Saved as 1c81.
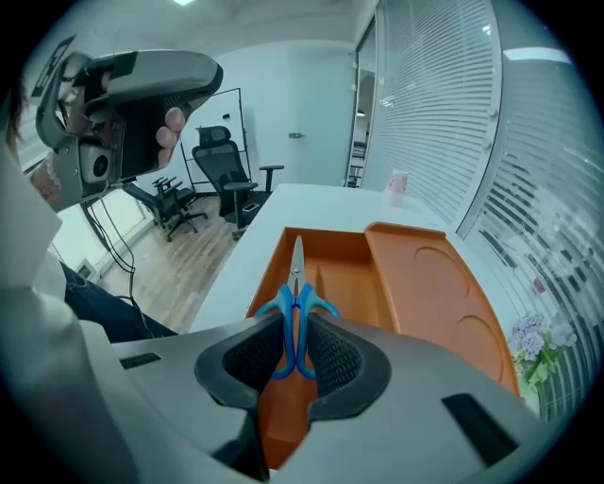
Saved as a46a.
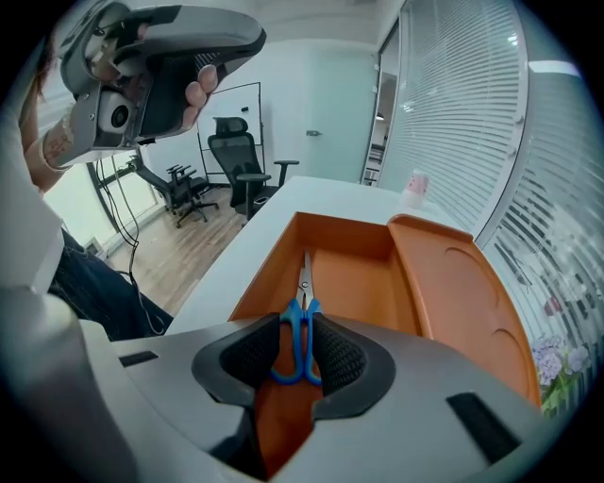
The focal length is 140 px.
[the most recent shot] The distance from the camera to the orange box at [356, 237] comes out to 0.178 m.
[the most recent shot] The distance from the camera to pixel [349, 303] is 0.147 m.
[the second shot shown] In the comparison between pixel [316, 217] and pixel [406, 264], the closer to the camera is pixel [406, 264].
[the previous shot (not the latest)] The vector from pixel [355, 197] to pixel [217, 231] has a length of 1.764 m.
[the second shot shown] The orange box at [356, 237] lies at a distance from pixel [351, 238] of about 0.008 m.
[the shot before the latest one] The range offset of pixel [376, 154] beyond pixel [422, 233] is 0.751 m.
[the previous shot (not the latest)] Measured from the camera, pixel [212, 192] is 2.533 m away.
